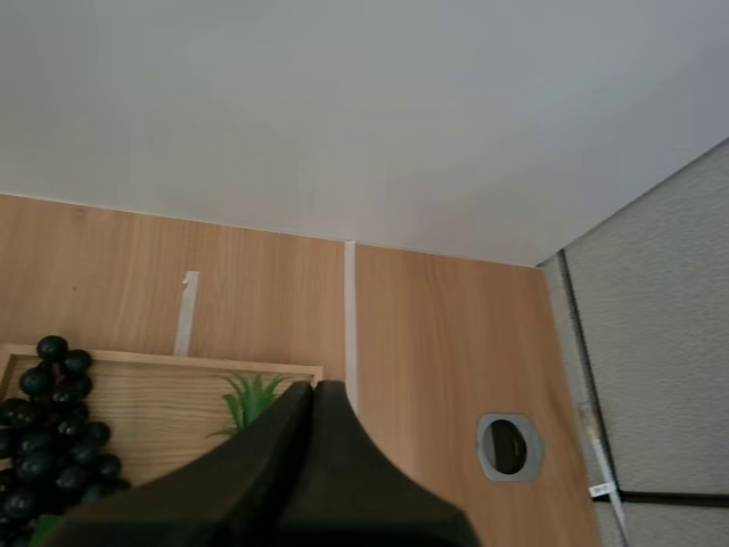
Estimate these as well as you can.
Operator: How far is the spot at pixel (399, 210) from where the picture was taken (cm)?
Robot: 45.6 cm
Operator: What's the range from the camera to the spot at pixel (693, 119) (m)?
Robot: 0.342 m
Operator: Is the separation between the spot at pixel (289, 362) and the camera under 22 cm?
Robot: no
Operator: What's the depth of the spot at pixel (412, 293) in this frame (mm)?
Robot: 510 mm
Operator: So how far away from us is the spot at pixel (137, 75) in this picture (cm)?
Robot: 29.6 cm
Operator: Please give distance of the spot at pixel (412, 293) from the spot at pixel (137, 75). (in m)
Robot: 0.336 m
